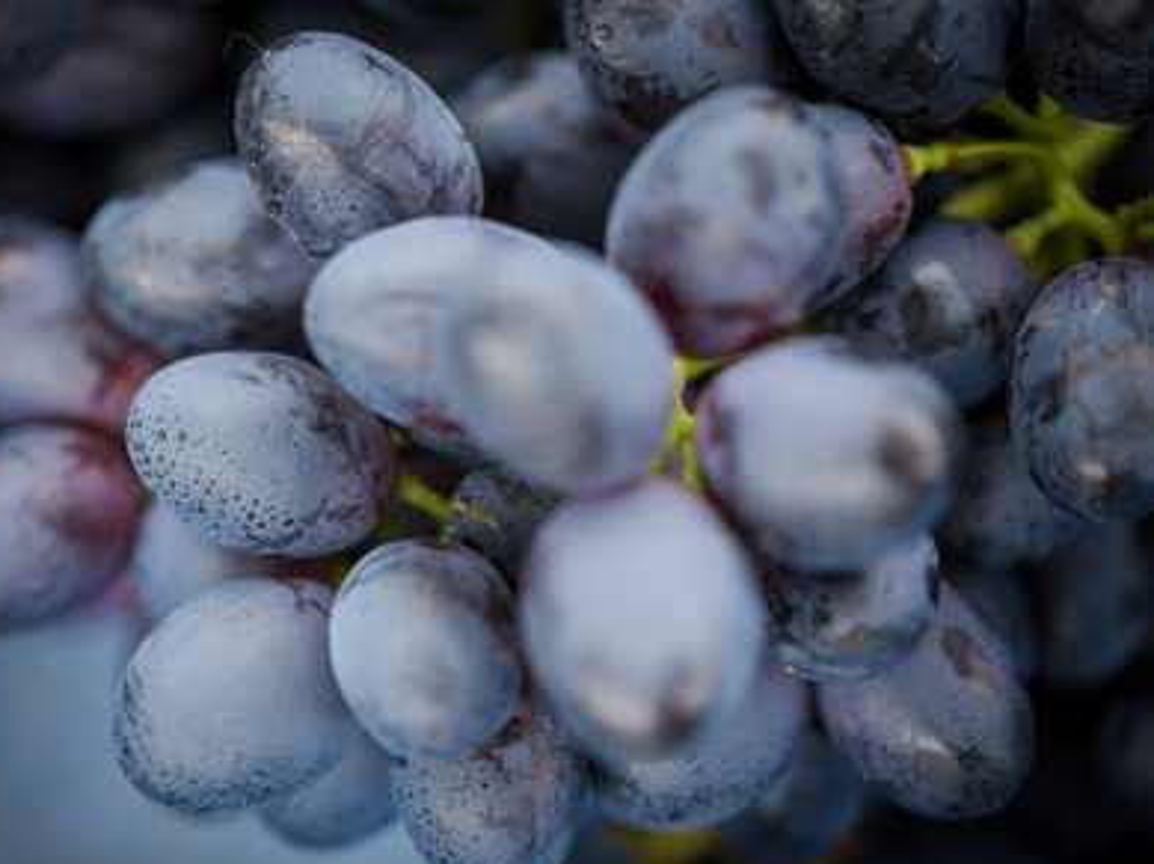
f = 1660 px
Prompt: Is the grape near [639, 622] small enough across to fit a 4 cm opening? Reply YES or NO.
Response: YES.

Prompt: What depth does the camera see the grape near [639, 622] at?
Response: 0.132 m.

